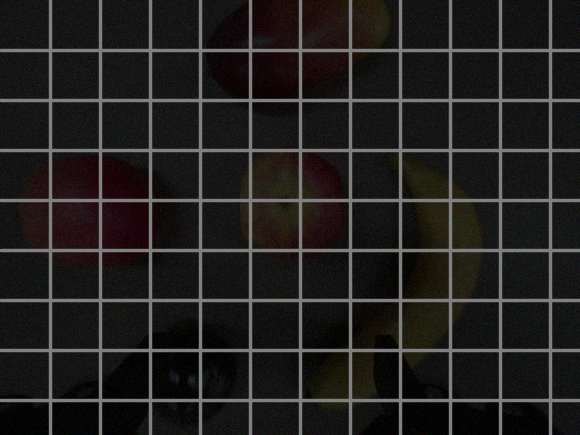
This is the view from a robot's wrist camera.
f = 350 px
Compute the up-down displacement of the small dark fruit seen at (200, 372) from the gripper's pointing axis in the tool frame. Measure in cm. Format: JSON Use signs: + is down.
{"down_cm": 3.8}

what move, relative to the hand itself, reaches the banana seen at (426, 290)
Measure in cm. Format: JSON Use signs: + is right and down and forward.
{"right_cm": 9.9, "down_cm": -1.0, "forward_cm": 7.1}

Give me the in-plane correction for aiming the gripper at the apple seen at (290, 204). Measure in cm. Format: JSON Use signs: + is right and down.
{"right_cm": 0.9, "down_cm": -6.8}

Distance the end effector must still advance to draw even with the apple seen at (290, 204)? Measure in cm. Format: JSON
{"estimate_cm": 4.5}

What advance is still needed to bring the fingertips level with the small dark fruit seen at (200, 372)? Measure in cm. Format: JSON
{"estimate_cm": 5.4}

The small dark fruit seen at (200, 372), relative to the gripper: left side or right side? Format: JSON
{"estimate": "left"}

